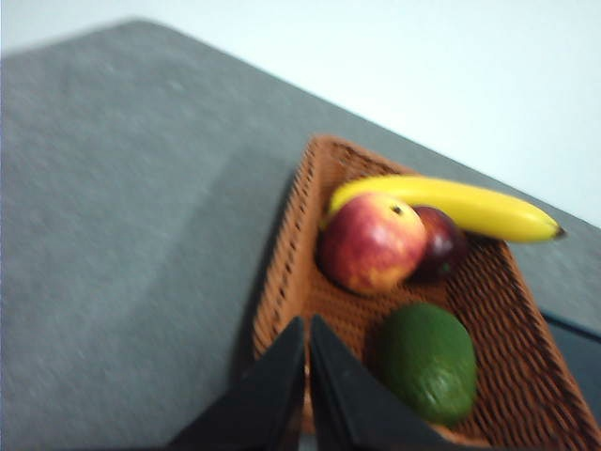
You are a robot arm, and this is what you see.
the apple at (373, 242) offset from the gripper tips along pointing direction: 15.5 centimeters
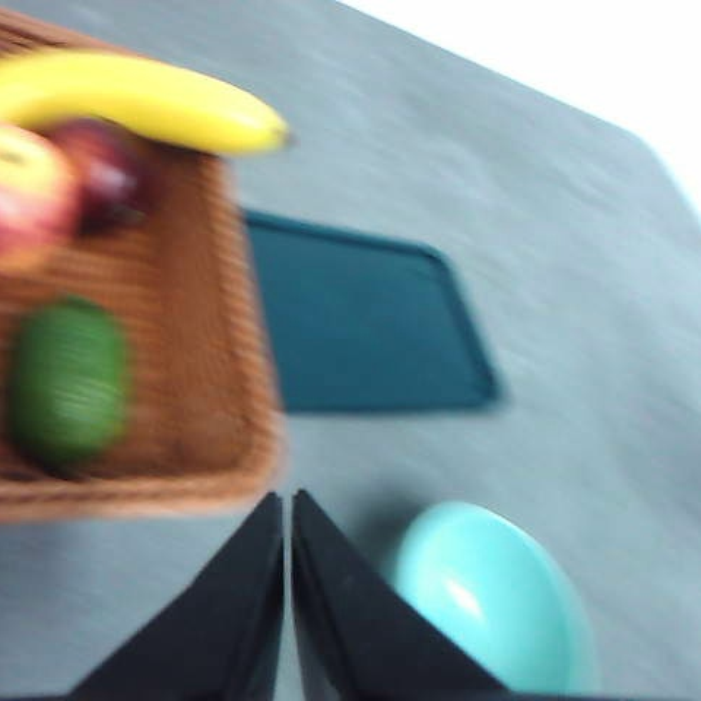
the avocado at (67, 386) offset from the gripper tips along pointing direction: 16.1 centimeters
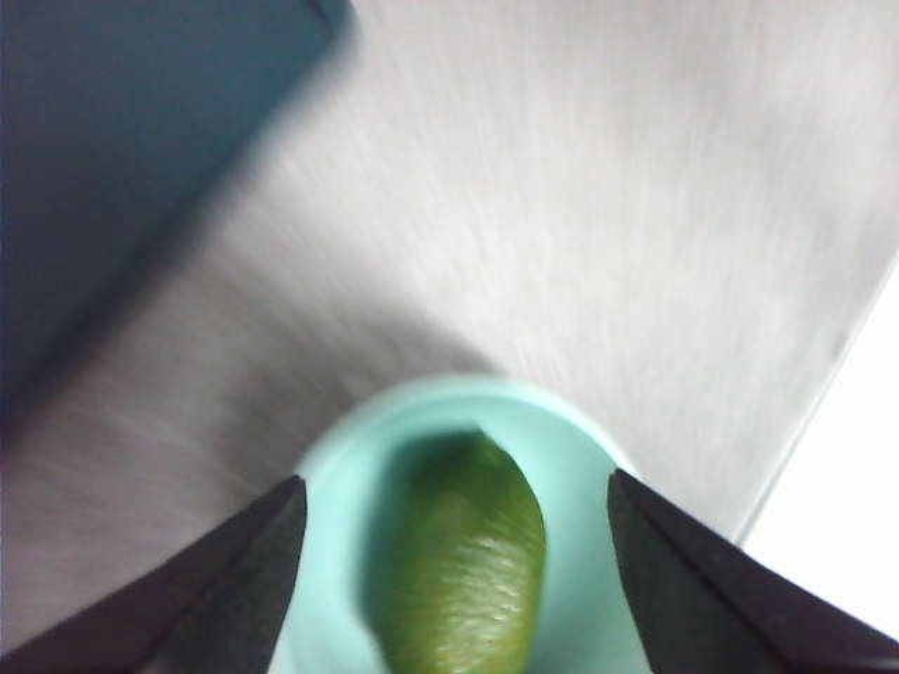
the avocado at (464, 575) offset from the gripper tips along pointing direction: 4.4 centimeters
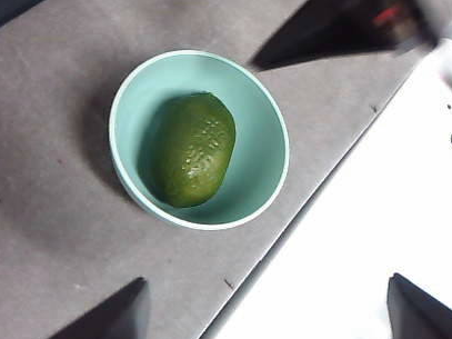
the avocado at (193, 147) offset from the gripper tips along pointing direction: 20.0 centimeters
